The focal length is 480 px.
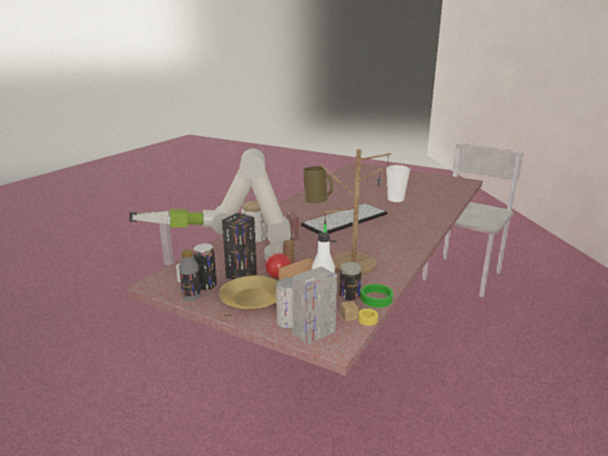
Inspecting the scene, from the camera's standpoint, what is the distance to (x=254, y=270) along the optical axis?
152.3 centimetres

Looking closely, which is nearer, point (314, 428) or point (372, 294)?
point (372, 294)

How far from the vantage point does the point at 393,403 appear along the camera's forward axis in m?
2.20

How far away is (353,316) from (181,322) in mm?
1734

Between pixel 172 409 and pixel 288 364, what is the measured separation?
0.60 meters

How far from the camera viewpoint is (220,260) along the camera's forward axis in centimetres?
163.1

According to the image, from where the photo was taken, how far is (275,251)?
5.290 ft

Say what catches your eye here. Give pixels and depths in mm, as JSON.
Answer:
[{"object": "plate", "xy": [249, 292], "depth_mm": 1434}, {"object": "mug", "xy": [316, 184], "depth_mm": 1603}, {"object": "bottle", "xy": [189, 276], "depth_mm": 1366}, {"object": "cup", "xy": [397, 181], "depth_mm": 1358}]

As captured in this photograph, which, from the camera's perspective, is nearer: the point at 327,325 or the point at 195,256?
the point at 327,325

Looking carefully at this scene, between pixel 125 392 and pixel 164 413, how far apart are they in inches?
9.96

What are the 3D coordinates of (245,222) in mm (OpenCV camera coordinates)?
(-173, -15, 1433)

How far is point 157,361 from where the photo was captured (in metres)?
2.47

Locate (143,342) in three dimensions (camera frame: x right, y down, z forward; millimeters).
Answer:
(-864, 618, 2617)

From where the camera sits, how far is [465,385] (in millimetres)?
2309

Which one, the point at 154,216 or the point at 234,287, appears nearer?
the point at 234,287

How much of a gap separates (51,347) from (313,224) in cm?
167.8

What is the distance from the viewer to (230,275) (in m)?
1.51

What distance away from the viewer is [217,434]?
2.03m
